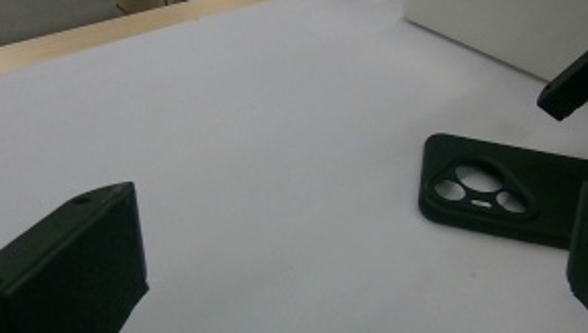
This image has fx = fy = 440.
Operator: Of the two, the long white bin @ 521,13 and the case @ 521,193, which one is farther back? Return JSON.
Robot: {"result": "long white bin"}
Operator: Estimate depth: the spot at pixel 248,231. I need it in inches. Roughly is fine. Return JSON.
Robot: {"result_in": 10}
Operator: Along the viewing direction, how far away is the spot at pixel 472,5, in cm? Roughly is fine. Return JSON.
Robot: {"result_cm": 38}
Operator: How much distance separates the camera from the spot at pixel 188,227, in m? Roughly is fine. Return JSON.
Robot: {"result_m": 0.25}
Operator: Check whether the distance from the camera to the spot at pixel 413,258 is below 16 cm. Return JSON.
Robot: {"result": false}
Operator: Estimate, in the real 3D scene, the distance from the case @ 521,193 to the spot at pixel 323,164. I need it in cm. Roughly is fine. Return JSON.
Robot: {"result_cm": 12}
